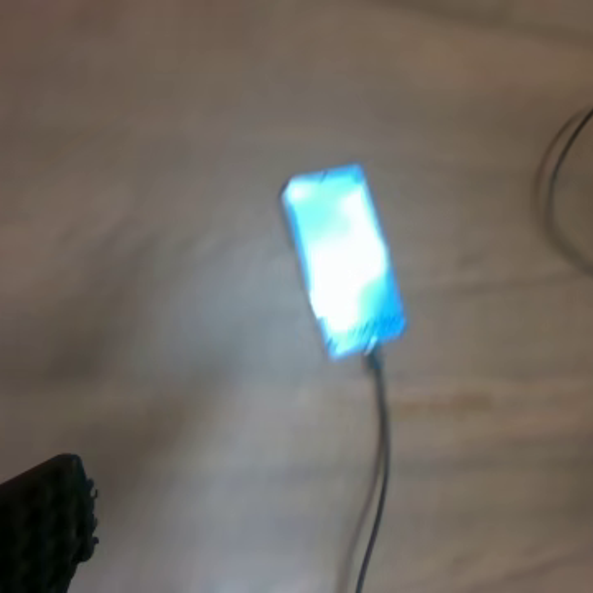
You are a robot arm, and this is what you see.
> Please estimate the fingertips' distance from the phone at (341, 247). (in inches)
About 15.4 inches straight-line.
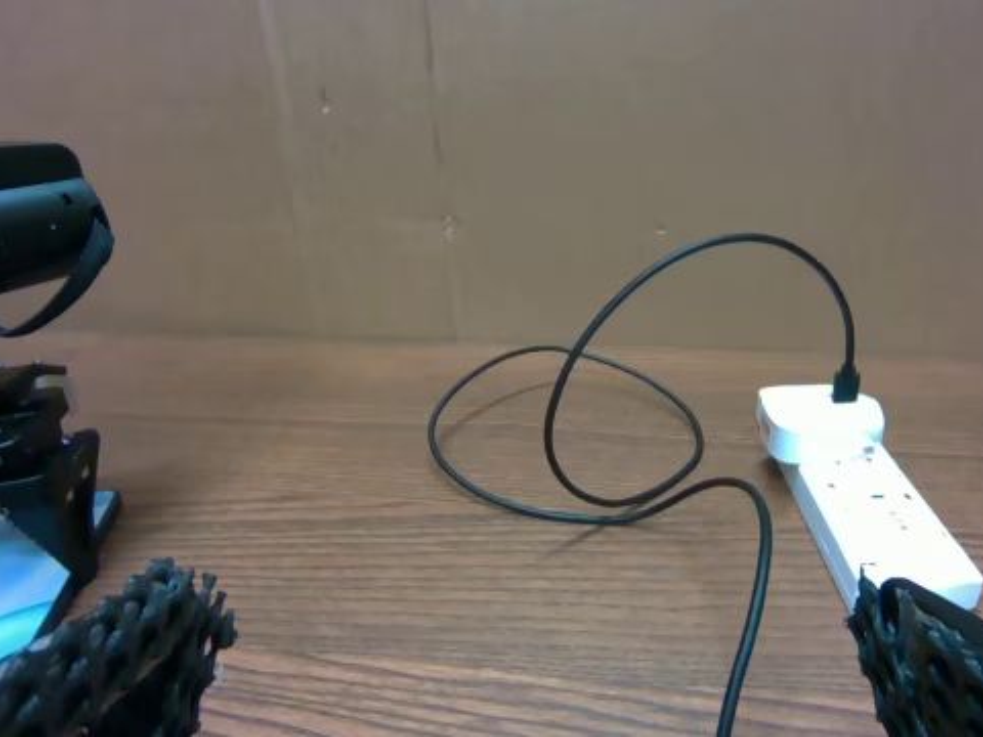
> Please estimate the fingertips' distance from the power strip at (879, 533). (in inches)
About 12.3 inches straight-line.
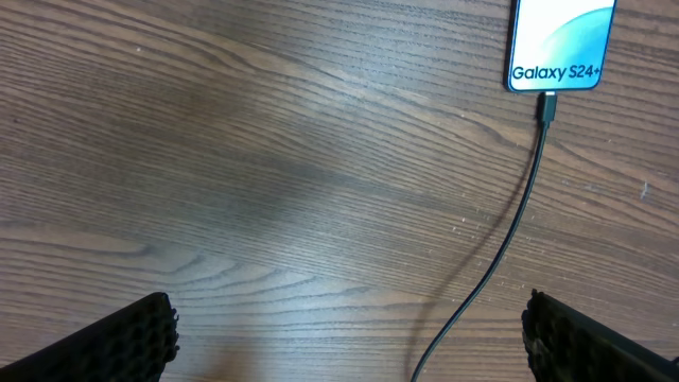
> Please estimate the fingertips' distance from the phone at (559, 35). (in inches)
About 10.4 inches straight-line.
